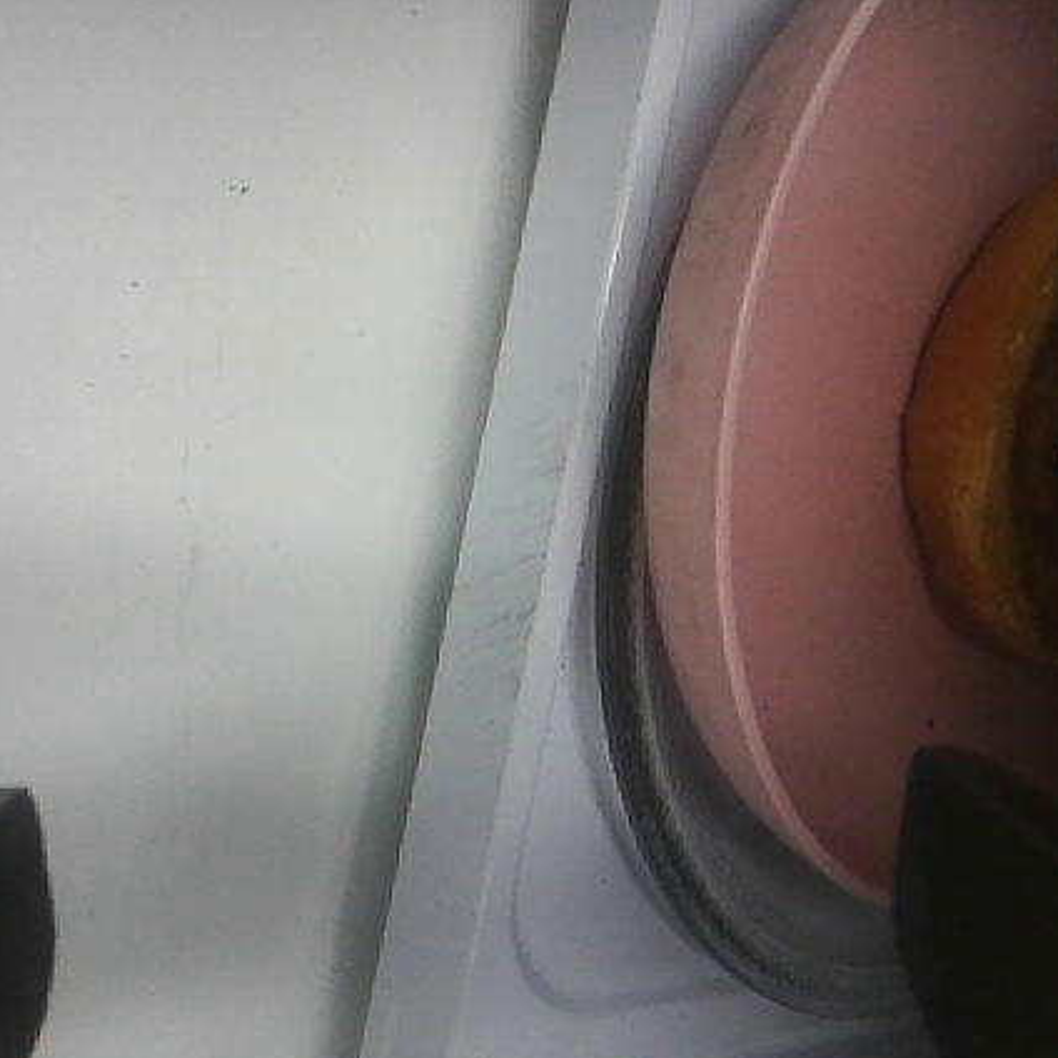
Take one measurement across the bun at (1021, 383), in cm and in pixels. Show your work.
True size: about 9.4 cm
Endpoints: (995, 641), (1042, 187)
Apparent size = sqrt((1042 - 995)^2 + (641 - 187)^2) = 456 px
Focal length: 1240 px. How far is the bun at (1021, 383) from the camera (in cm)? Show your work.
Depth = focal length * true size / apparent size = 1240 * 9.4 / 456 = 25.6 cm
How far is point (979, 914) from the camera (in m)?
0.11
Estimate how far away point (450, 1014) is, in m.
0.23
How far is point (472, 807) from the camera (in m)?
0.23
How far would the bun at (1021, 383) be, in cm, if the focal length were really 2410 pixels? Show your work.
Depth = focal length * true size / apparent size = 2410 * 9.4 / 456 = 49.7 cm
